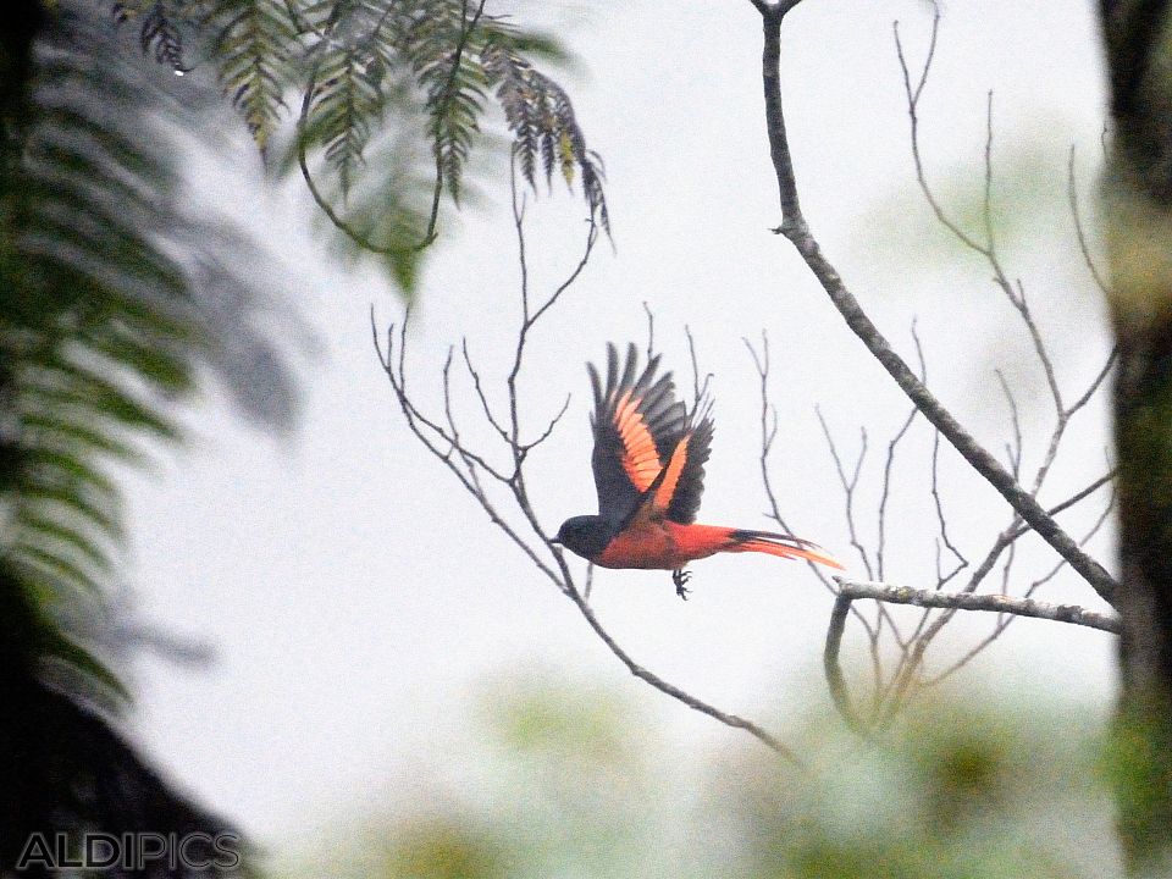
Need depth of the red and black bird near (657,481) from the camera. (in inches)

Estimated at 41.6 inches.

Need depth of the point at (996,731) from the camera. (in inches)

Estimated at 22.2 inches.

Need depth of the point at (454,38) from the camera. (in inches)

Estimated at 42.3 inches.

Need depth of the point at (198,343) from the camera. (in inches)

Estimated at 39.2 inches.

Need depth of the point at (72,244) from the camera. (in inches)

Estimated at 37.3 inches.

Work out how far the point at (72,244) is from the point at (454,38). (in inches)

Straight line: 10.5 inches.

